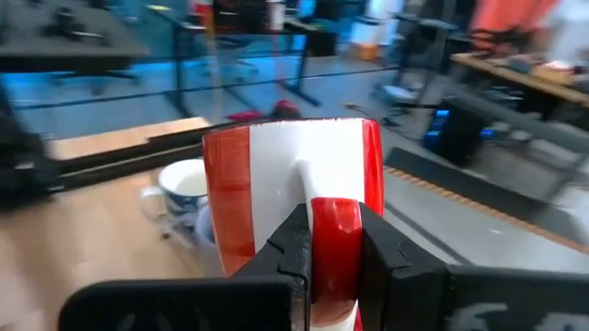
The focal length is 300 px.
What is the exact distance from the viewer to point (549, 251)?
1952 mm

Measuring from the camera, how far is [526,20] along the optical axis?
262.8 centimetres

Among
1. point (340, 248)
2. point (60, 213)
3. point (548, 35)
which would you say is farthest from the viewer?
point (548, 35)

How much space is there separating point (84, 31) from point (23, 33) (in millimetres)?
122

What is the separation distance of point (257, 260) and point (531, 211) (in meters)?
2.952

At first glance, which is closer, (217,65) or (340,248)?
(340,248)

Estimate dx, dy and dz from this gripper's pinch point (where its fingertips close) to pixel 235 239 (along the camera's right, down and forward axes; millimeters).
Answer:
(-38, 13, 17)

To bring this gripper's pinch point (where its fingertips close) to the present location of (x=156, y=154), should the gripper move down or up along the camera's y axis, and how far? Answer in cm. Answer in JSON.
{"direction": "up", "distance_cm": 4.2}

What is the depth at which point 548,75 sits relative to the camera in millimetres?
2175

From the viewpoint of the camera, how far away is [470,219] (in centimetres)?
212.9

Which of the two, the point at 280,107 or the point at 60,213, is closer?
the point at 60,213

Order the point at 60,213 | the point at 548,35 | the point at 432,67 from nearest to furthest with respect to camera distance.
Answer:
1. the point at 60,213
2. the point at 548,35
3. the point at 432,67

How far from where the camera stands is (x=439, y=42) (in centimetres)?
311.0

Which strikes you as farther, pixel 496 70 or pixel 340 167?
pixel 496 70

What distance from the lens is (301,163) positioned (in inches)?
4.27

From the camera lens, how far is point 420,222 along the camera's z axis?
1.999 metres

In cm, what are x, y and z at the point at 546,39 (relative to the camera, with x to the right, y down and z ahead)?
(205.1, -105.8, 247.0)

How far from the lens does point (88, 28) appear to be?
80.4cm

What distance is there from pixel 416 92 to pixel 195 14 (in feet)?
9.094

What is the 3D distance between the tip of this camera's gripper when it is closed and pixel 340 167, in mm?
20

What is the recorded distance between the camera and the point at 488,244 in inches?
75.75

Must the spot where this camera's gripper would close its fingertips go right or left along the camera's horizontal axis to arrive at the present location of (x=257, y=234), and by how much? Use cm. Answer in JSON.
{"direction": "left", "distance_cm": 2.8}

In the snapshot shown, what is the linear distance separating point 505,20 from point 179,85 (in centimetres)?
315.4

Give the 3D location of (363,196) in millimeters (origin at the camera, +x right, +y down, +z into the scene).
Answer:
(26, 13, 124)

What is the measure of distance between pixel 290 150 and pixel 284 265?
56 millimetres

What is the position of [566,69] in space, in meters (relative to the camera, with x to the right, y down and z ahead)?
(1.938, -0.702, 2.157)

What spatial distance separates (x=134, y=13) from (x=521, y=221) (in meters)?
3.736
